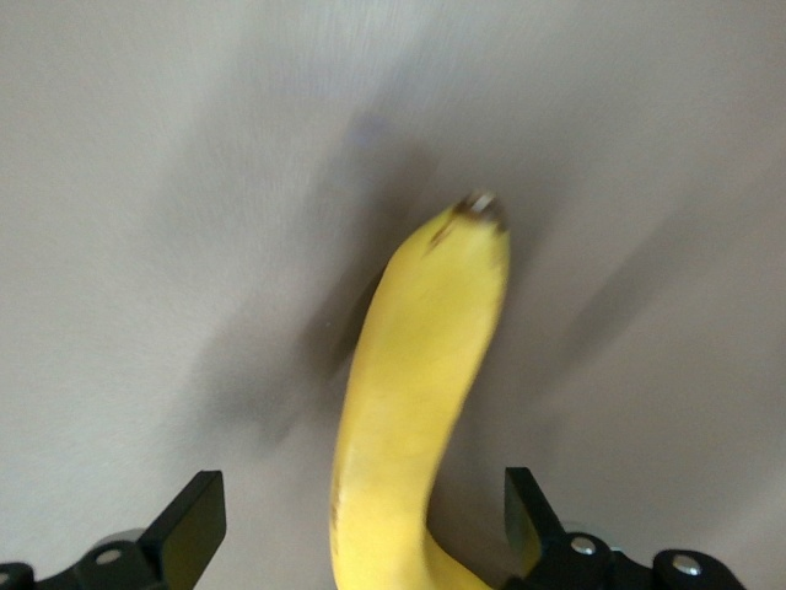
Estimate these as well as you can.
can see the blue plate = False
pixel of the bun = No bun visible
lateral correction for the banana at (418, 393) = Right
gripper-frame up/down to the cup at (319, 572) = Not in this picture
